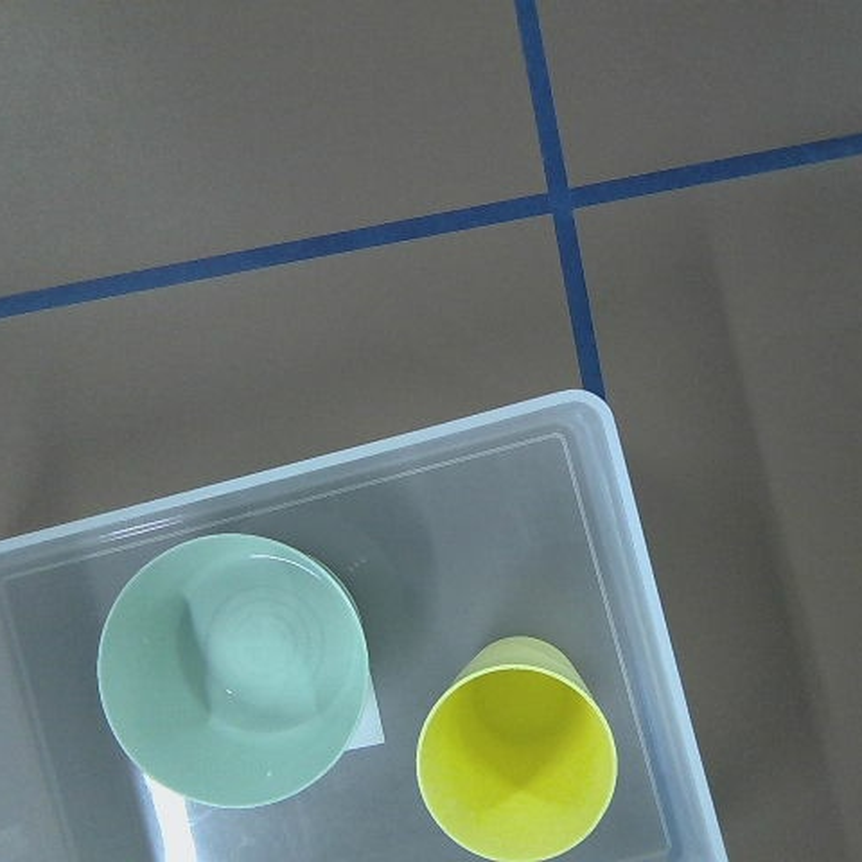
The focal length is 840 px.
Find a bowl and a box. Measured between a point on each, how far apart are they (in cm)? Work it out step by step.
Bowl: pixel (234, 668), depth ≈ 40.3 cm
Box: pixel (616, 482), depth ≈ 32.0 cm
Offset across the image ≈ 19.7 cm
Depth offset = 40.3 - 32.0 = 8.3 cm
Straight-line distance = sqrt(offset across the image^2 + depth offset^2) = sqrt(19.7^2 + 8.3^2) = 21.4 cm
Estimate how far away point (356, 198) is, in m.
0.404
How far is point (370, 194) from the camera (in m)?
0.404
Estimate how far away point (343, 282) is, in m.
0.405
